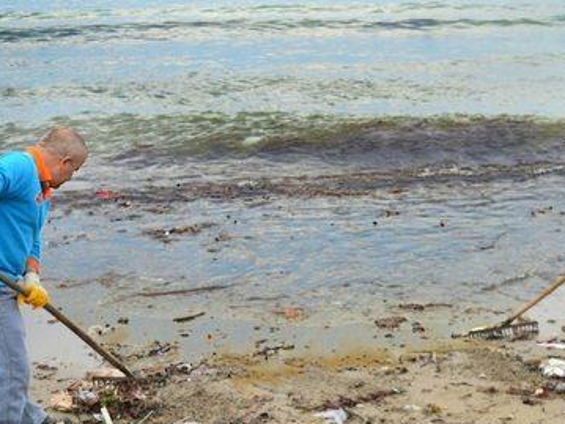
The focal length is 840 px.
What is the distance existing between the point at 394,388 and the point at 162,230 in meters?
4.93

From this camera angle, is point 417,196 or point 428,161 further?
point 428,161

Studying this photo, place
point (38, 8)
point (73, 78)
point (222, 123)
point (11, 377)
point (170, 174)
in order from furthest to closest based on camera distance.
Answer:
1. point (38, 8)
2. point (73, 78)
3. point (222, 123)
4. point (170, 174)
5. point (11, 377)

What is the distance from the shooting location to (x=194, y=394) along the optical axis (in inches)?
213

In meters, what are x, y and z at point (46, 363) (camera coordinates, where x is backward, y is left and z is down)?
(-6.31, 1.72, 1.11)

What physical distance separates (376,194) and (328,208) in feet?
3.40

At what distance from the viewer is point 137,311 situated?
738 cm

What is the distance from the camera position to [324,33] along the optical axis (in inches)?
1382

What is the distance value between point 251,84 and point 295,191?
37.4 feet

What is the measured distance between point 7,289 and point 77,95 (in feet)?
58.5

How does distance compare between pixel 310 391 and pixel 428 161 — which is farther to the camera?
pixel 428 161

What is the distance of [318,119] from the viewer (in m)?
17.3

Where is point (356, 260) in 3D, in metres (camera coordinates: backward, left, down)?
(-8.50, -0.75, 0.49)

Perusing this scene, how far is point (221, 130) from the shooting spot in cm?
1644

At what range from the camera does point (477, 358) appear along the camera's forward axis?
19.4ft

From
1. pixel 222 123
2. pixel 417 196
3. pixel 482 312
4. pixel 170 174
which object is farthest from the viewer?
pixel 222 123

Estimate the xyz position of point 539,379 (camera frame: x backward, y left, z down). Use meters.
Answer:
(-5.51, -1.71, 1.12)

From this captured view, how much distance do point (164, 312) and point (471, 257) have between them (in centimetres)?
317

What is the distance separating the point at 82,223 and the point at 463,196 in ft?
16.1

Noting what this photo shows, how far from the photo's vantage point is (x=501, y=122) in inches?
641

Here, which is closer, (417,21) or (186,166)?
(186,166)

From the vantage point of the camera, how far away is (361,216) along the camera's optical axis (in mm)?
10216

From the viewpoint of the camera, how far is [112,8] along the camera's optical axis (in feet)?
162
